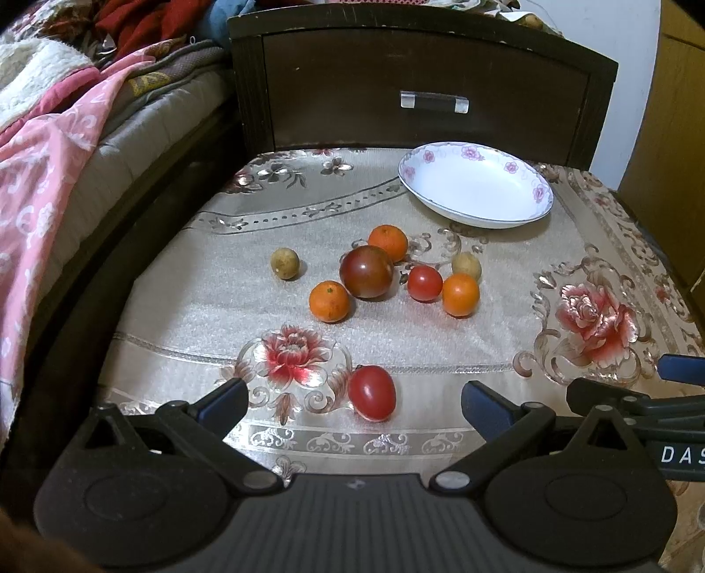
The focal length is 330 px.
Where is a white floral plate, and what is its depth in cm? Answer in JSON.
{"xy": [476, 187], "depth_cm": 35.9}
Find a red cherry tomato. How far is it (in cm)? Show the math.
Position in the image: (424, 283)
Edges: (420, 302), (429, 266)
Size in the image = sqrt((429 - 420)**2 + (302 - 266)**2) = 37 px
Physical size ~ 2.9 cm
Depth = focal length * physical size / size in the image = 330 * 2.9 / 37 = 25.9 cm
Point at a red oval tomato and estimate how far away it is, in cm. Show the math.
Position in the image: (372, 393)
Edges: (372, 365), (372, 421)
Size in the image = 421 - 365 = 56 px
Physical size ~ 3.4 cm
Depth = focal length * physical size / size in the image = 330 * 3.4 / 56 = 20.0 cm
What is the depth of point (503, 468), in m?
0.063
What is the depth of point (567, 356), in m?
0.220
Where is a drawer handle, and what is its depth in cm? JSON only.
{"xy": [434, 102], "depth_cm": 35.4}
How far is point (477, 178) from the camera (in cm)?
36.9
